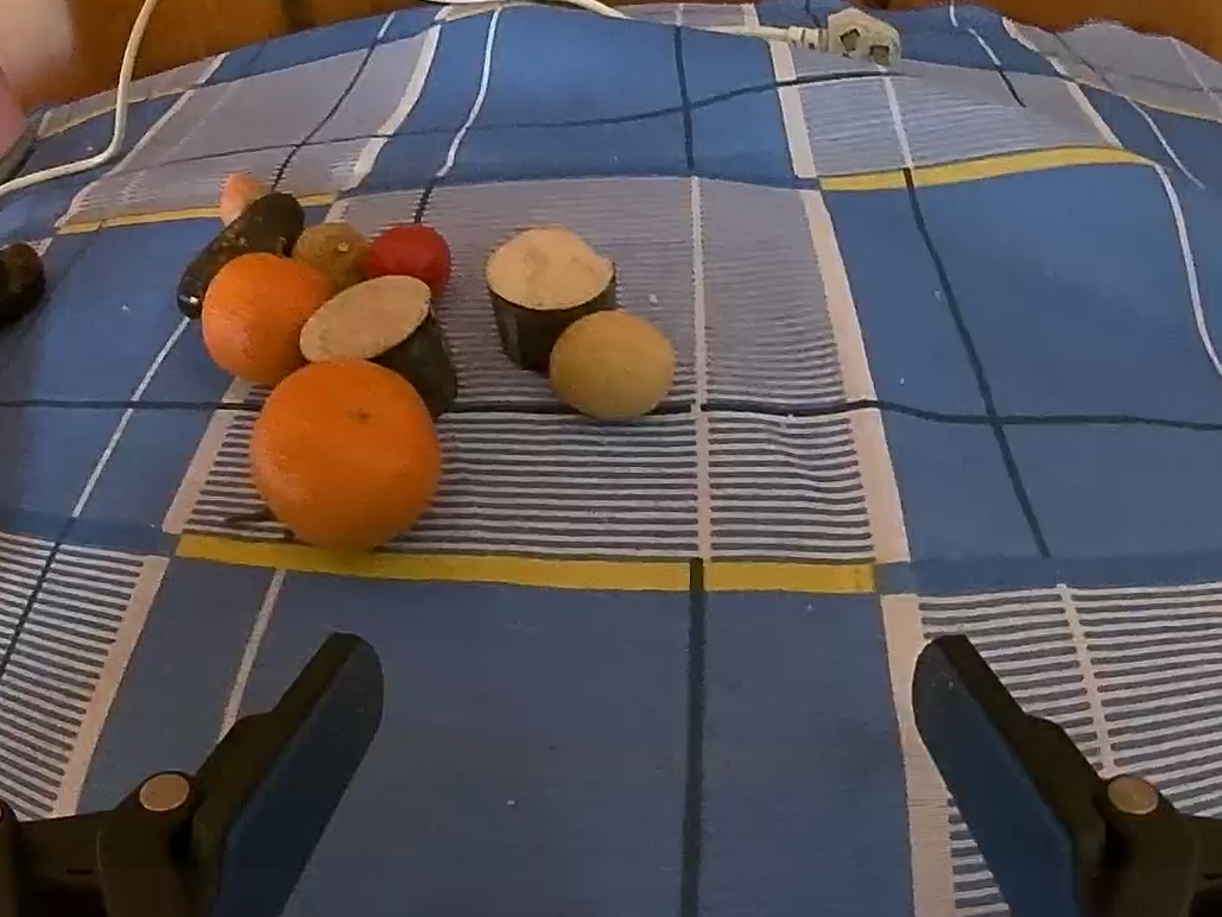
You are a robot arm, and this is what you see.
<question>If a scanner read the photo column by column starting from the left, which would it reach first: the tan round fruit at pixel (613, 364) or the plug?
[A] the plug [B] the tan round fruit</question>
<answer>[B]</answer>
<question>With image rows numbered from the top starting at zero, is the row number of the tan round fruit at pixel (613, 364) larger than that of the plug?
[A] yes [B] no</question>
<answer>[A]</answer>
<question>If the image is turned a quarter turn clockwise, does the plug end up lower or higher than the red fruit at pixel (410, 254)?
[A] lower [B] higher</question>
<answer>[A]</answer>
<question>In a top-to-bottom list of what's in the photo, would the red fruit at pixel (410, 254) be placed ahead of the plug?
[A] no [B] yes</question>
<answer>[A]</answer>
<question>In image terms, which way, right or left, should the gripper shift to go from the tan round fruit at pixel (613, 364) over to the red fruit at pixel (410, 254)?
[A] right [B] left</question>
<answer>[B]</answer>
